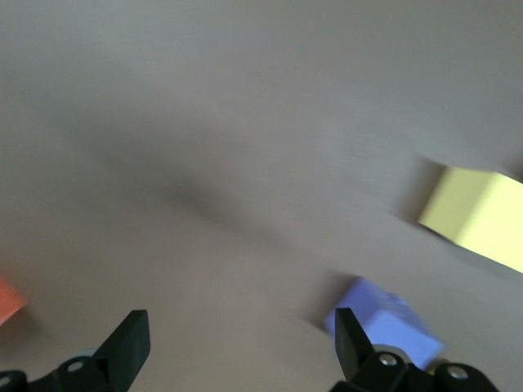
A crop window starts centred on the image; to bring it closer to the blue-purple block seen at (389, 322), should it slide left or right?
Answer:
right
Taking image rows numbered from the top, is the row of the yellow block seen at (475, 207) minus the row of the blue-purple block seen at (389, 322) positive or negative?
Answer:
negative
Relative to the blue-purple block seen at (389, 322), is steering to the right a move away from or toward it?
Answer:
toward
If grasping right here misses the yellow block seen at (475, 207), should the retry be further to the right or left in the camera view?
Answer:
right
